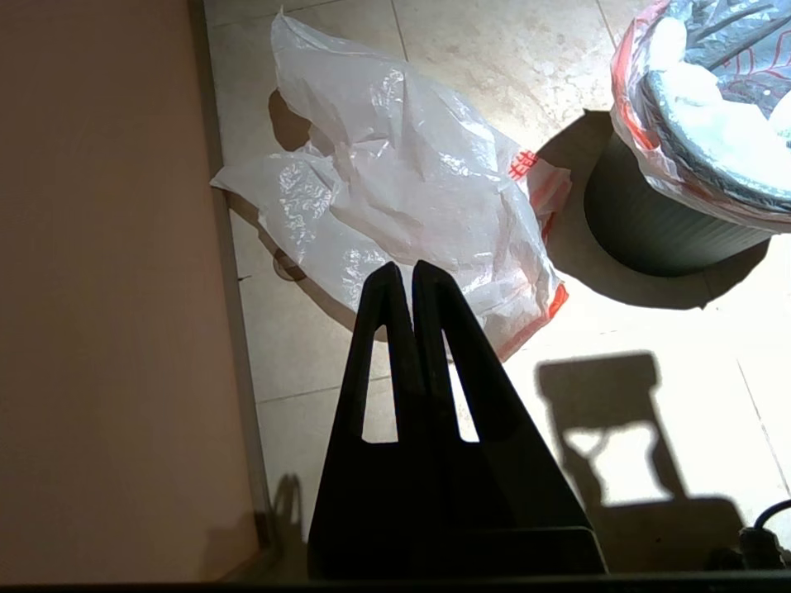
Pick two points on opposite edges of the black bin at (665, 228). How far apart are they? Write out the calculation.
Actual size ≈ 17.9 cm
Edges: (588, 181), (718, 261)
Apparent size = √((718 - 588)² + (261 - 181)²) = 153 px
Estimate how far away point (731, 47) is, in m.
0.527
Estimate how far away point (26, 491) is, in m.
0.264
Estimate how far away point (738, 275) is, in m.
0.700
